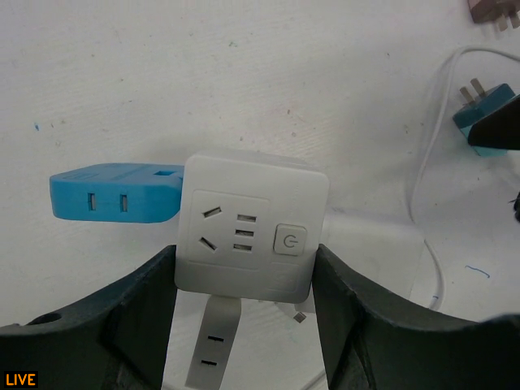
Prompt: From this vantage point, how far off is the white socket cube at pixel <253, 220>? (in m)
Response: roughly 0.126 meters

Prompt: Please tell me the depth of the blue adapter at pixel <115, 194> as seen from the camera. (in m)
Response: roughly 0.124 meters

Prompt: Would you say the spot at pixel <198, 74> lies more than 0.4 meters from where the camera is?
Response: nope

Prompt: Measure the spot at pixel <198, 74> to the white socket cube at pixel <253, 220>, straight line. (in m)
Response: roughly 0.166 meters

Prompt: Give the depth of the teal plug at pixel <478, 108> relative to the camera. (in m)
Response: roughly 0.247 meters

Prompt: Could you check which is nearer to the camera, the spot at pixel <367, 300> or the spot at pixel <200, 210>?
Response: the spot at pixel <367, 300>

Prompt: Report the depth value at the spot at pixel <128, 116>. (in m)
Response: roughly 0.237 meters

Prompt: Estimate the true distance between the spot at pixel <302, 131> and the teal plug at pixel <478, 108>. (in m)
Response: roughly 0.139 meters

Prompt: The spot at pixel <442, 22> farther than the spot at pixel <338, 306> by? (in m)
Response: roughly 0.179 meters

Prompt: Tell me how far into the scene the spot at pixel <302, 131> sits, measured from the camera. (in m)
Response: roughly 0.253 meters

